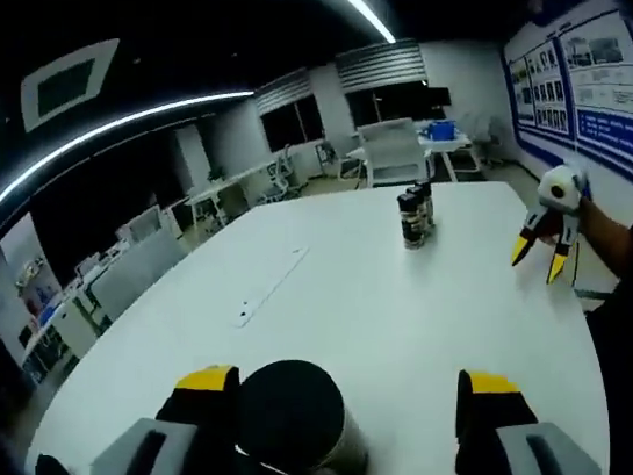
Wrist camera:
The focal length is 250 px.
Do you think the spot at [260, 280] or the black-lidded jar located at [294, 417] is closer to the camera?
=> The black-lidded jar located at [294, 417]
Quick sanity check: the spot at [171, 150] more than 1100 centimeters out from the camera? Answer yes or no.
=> No
